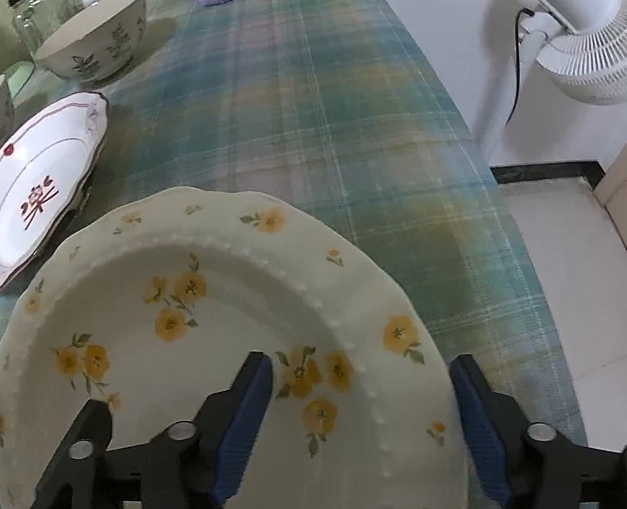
the surface at (423,300) vs the surface at (255,53) farther: The surface at (255,53)
depth at the surface at (351,130): 0.204 meters
closer to camera (the surface at (359,497) vs the surface at (598,117)): The surface at (359,497)
the surface at (562,220) observed depth: 0.935 meters
